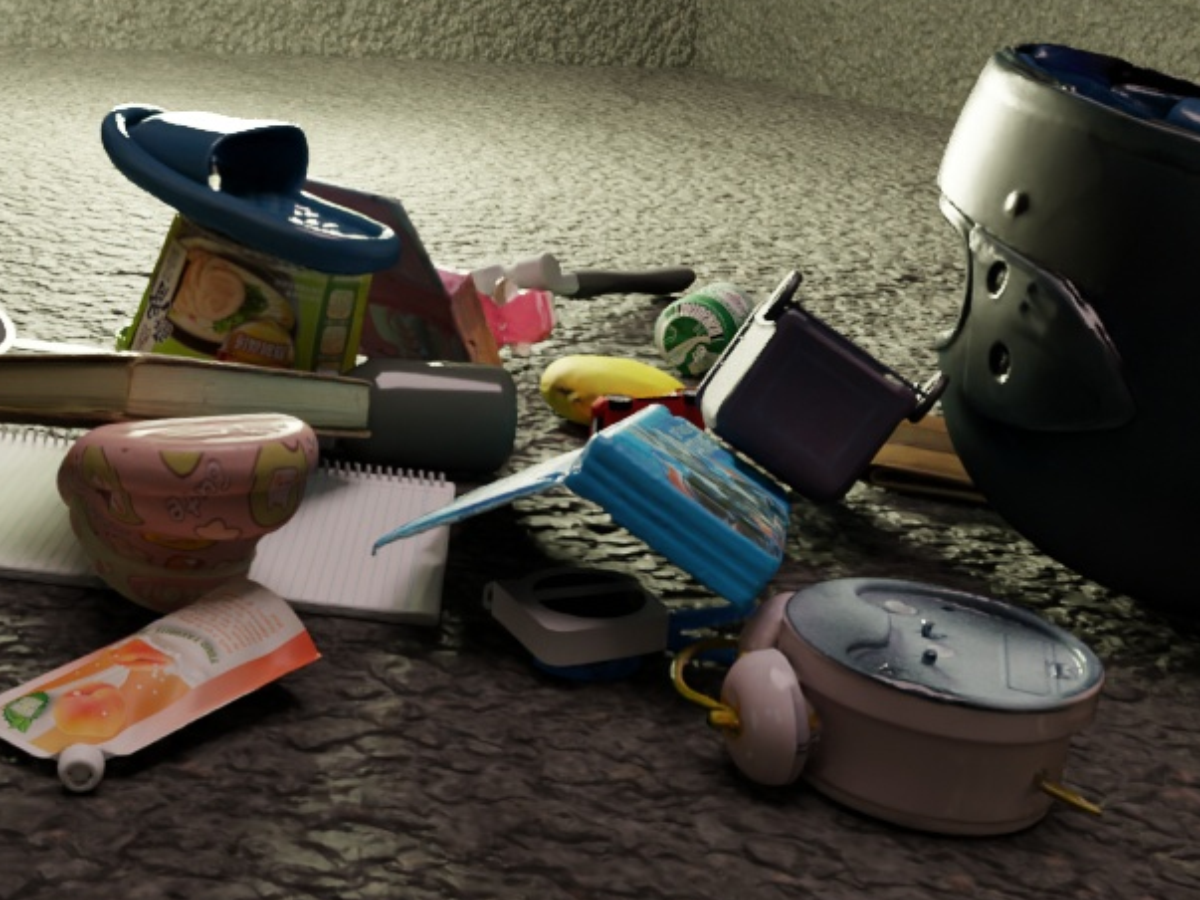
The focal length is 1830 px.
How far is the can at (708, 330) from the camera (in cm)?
128.5
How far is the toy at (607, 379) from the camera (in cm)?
111.9
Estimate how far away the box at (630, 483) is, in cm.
83.7
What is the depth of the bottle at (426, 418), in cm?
99.4
